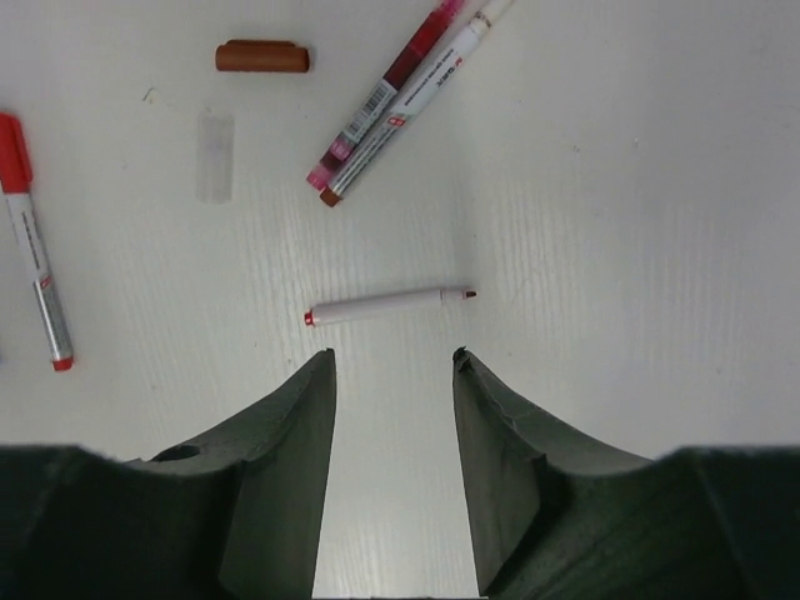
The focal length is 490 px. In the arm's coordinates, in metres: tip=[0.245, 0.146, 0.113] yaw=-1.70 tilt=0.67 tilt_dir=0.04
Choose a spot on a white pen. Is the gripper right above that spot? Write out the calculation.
White pen: at (331, 313)
Spot straight below the gripper: (421, 290)
Offset right in the image: about -0.046 m
Offset up in the image: about -0.013 m
Image right, in the arm's axes = (cos(yaw), sin(yaw)) = (cos(-1.70), sin(-1.70)) = (-0.129, -0.992)
Image up, in the arm's axes = (-sin(yaw), cos(yaw)) = (0.992, -0.129)
Move = offset right * image right + offset up * image up = -0.046 * (-0.129, -0.992) + (-0.013) * (0.992, -0.129) = (-0.007, 0.047) m
Goal = tip + move = (0.245, 0.146) + (-0.007, 0.047) = (0.238, 0.193) m
Distance to move = sqrt((-0.007)^2 + 0.047^2) = 0.048 m
Lined up (within 0.02 m)? 0.048 >= 0.02, so no
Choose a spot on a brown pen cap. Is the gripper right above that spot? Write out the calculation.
Brown pen cap: at (240, 55)
Spot straight below the gripper: (421, 290)
Offset right in the image: about -0.083 m
Offset up in the image: about 0.108 m
Image right, in the arm's axes = (cos(yaw), sin(yaw)) = (cos(-1.70), sin(-1.70)) = (-0.129, -0.992)
Image up, in the arm's axes = (-sin(yaw), cos(yaw)) = (0.992, -0.129)
Move = offset right * image right + offset up * image up = -0.083 * (-0.129, -0.992) + 0.108 * (0.992, -0.129) = (0.118, 0.068) m
Goal = tip + move = (0.245, 0.146) + (0.118, 0.068) = (0.363, 0.214) m
Distance to move = sqrt(0.118^2 + 0.068^2) = 0.136 m
Lined up (within 0.02 m)? 0.136 >= 0.02, so no
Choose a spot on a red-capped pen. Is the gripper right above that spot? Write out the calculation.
Red-capped pen: at (15, 165)
Spot straight below the gripper: (421, 290)
Offset right in the image: about -0.209 m
Offset up in the image: about 0.061 m
Image right, in the arm's axes = (cos(yaw), sin(yaw)) = (cos(-1.70), sin(-1.70)) = (-0.129, -0.992)
Image up, in the arm's axes = (-sin(yaw), cos(yaw)) = (0.992, -0.129)
Move = offset right * image right + offset up * image up = -0.209 * (-0.129, -0.992) + 0.061 * (0.992, -0.129) = (0.087, 0.199) m
Goal = tip + move = (0.245, 0.146) + (0.087, 0.199) = (0.332, 0.345) m
Distance to move = sqrt(0.087^2 + 0.199^2) = 0.217 m
Lined up (within 0.02 m)? 0.217 >= 0.02, so no
